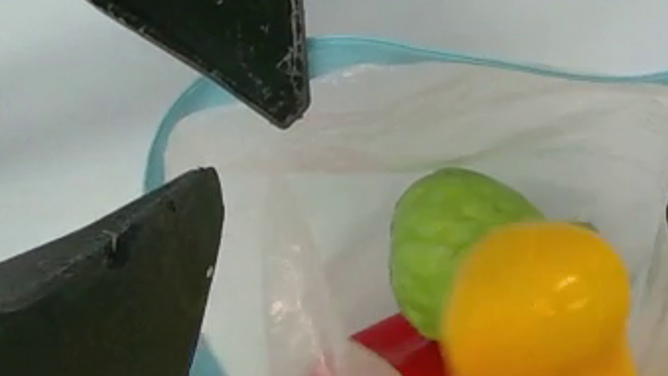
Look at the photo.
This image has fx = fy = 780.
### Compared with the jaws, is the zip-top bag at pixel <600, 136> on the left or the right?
From what I can see, right.

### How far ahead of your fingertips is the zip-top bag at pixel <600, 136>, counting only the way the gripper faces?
0.206 m or so.

